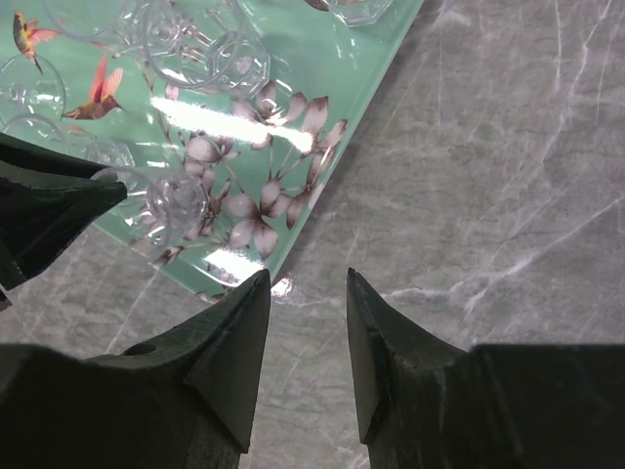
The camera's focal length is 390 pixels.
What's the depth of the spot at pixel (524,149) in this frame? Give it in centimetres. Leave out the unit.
26
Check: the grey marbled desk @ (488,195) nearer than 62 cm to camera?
Yep
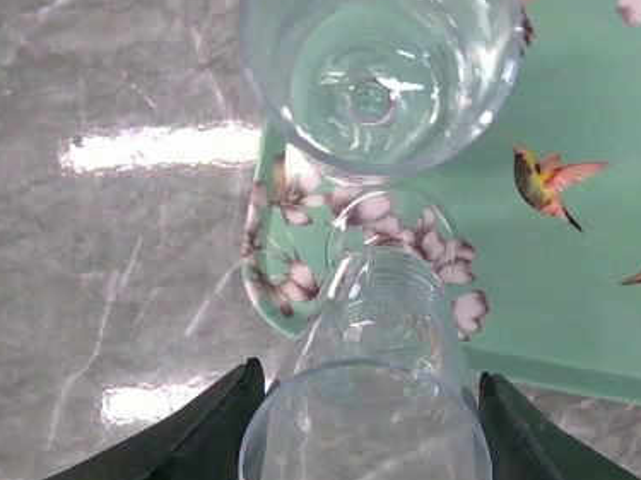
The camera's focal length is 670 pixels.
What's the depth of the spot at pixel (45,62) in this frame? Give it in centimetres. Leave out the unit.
36
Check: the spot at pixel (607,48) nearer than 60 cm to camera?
Yep
